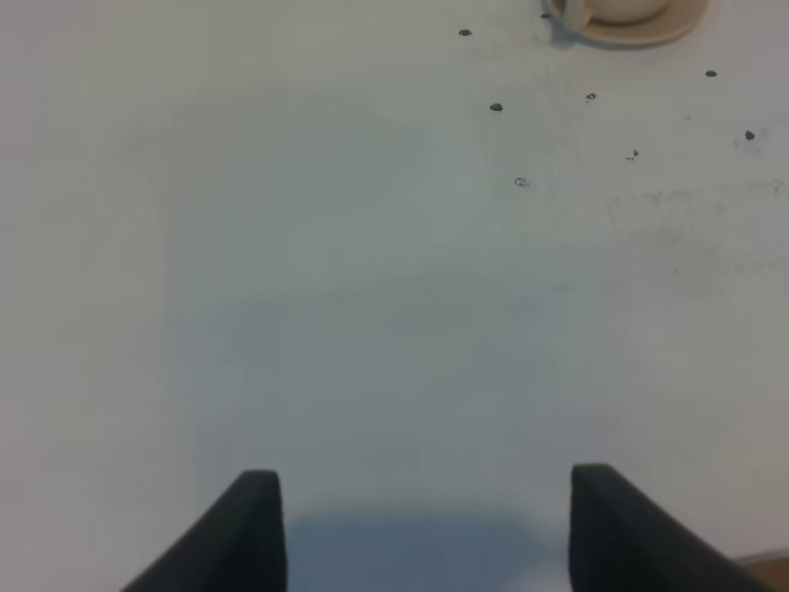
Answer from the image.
Input: Could you tell me the side and height adjustment to line the gripper up with the wide saucer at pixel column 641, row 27, in metres? Roughly is fine.
Output: 0.15 meters to the right, 0.05 meters up
Input: How much more must the gripper move forward for its fingers to be level with the wide saucer, in metres? Roughly is fine.
Output: 0.42 meters
